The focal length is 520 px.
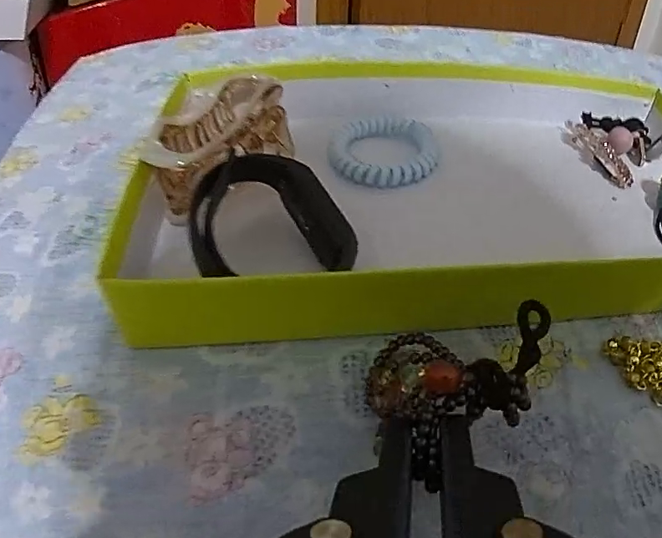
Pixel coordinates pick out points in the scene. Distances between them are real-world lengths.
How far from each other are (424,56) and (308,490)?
12.07 inches

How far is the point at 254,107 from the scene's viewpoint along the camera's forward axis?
217 mm

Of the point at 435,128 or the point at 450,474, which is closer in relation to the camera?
the point at 450,474

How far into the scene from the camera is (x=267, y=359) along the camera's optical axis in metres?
0.164

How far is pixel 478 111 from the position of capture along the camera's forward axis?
0.877 ft

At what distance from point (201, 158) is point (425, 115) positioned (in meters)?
0.136

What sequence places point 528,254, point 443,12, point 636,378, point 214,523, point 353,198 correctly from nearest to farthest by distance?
point 214,523 → point 636,378 → point 528,254 → point 353,198 → point 443,12

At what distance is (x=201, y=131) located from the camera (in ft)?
0.656

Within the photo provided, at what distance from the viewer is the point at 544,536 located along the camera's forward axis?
6.9 cm

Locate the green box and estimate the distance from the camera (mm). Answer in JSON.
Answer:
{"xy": [448, 301], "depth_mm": 158}

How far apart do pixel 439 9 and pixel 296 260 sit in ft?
3.071

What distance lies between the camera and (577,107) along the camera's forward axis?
0.863 feet

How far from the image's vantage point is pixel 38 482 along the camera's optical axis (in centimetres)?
13.3

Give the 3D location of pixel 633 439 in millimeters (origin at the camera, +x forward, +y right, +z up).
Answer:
(136, 94, -54)

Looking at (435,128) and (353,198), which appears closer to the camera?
(353,198)

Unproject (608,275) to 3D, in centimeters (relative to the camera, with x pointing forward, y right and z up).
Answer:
(15.2, 9.1, -0.1)

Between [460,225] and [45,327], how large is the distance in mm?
171

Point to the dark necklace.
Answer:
(431,393)

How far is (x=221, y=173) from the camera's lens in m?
0.180
